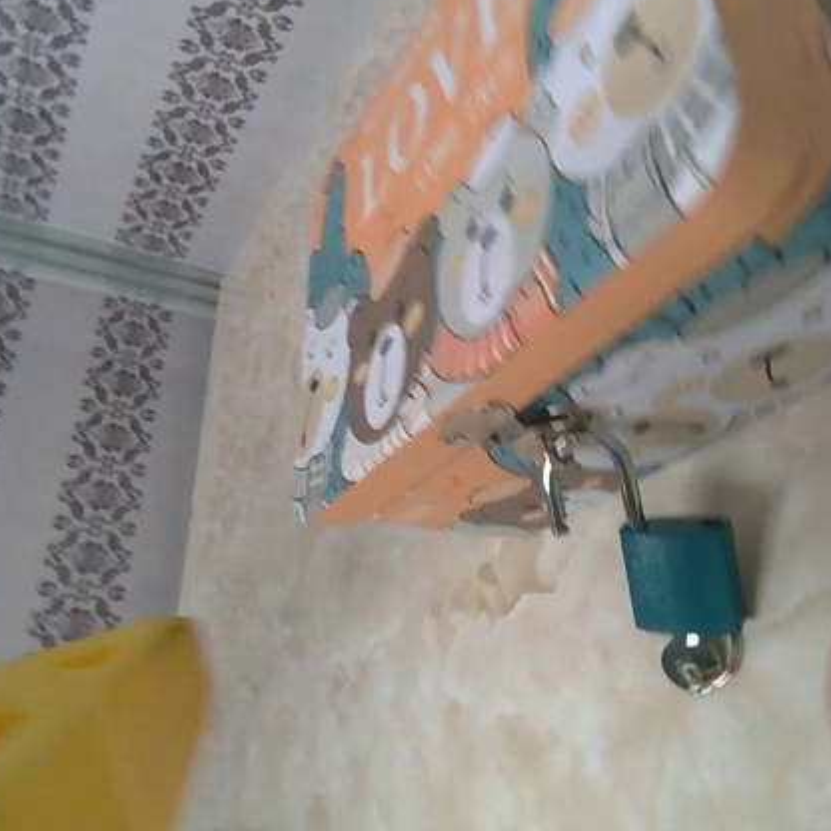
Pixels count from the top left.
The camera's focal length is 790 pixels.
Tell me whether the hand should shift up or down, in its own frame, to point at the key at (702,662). Down.
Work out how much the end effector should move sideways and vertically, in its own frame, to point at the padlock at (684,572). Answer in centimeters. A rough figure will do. Right by 4 centimeters / down by 4 centimeters.
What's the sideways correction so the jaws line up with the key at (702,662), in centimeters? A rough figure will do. Right by 4 centimeters.
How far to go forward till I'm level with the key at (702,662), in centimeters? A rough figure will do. 6 centimeters.
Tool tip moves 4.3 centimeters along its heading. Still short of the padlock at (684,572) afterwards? Yes.
